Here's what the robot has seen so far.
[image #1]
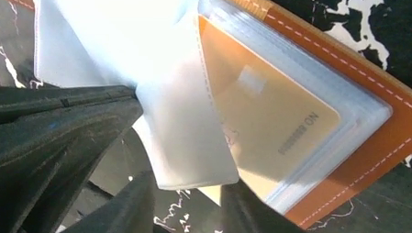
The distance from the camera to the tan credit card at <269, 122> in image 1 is 0.132 m.
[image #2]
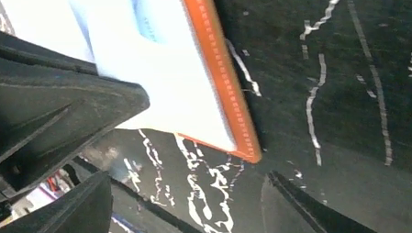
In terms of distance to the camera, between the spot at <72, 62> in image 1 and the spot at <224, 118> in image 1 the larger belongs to the spot at <72, 62> in image 1.
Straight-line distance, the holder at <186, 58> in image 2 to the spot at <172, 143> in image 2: 0.086 m.
